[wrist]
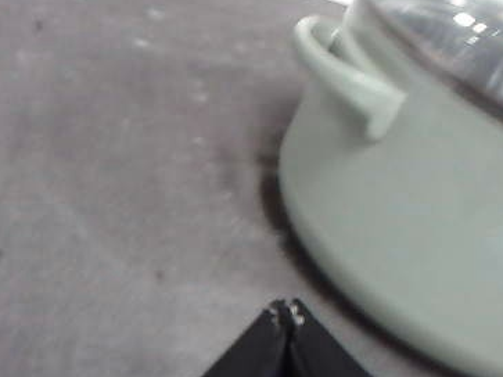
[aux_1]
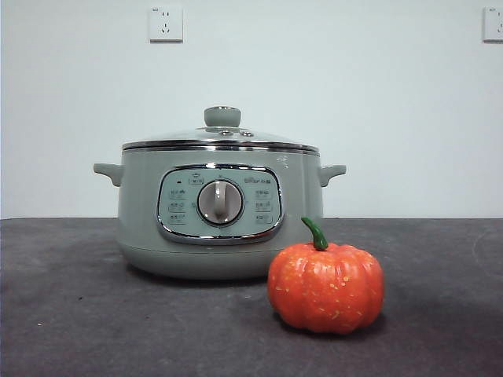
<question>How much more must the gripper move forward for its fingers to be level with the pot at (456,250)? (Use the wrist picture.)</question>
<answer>13.8 cm</answer>
